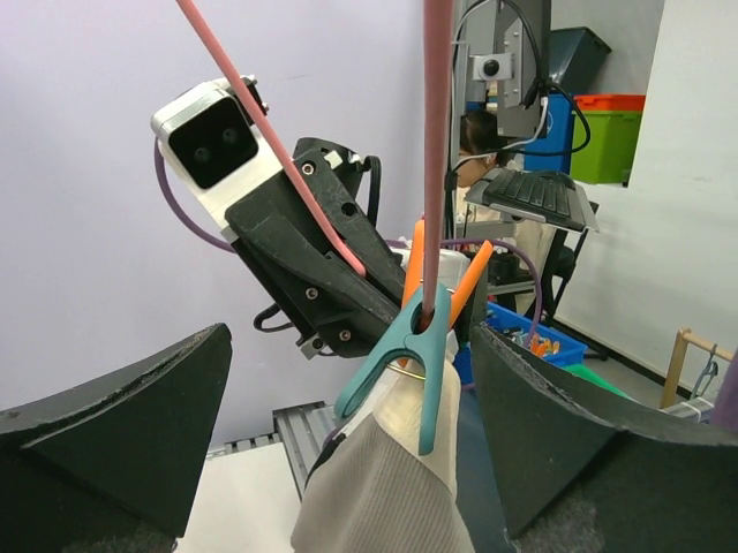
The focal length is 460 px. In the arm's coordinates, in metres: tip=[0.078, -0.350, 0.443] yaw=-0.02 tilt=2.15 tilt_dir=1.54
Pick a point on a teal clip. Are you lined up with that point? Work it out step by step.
Teal clip: pixel (400, 342)
Where the gripper would land if lowered straight down: (354, 438)
Gap right in the image: about 0.017 m
Gap up in the image: about 0.009 m
Image right, in the arm's axes = (cos(yaw), sin(yaw)) = (cos(-0.02), sin(-0.02)) = (1.000, -0.020)
Image up, in the arm's axes = (-sin(yaw), cos(yaw)) = (0.020, 1.000)
Move = gap right * image right + gap up * image up = 0.017 * (1.000, -0.020) + 0.009 * (0.020, 1.000) = (0.017, 0.009) m
New position = tip + move = (0.078, -0.350) + (0.017, 0.009) = (0.095, -0.341) m
Distance to move = sqrt(0.017^2 + 0.009^2) = 0.019 m
Lined up (within 0.02 m)? 0.019 < 0.02, so yes
